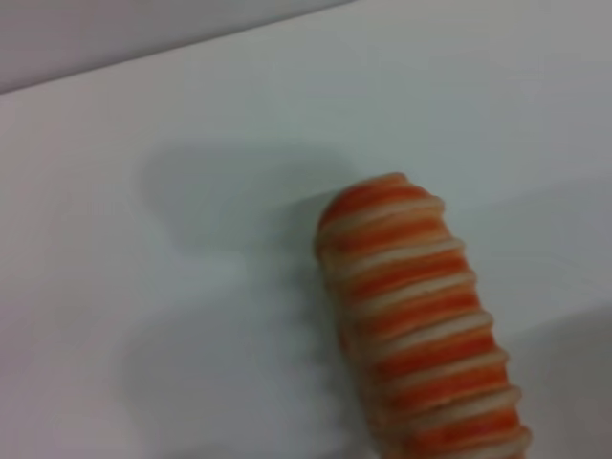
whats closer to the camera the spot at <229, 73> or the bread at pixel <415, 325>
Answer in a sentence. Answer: It's the bread at pixel <415, 325>.
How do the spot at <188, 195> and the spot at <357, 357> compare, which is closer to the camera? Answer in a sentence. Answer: That would be the spot at <357, 357>.
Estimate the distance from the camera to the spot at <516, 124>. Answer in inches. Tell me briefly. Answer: Somewhere near 12.3 in.
